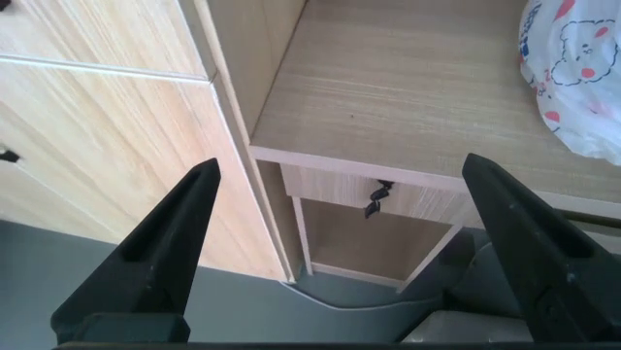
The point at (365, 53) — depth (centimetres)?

Measured from the camera, the point at (365, 53) is 47.2 centimeters away.

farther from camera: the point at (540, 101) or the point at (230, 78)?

From the camera's viewpoint, the farther of the point at (540, 101) and the point at (230, 78) is the point at (540, 101).

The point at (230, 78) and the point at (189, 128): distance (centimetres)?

The estimated distance from the point at (189, 128) to the point at (230, 78) is 8.8 centimeters.

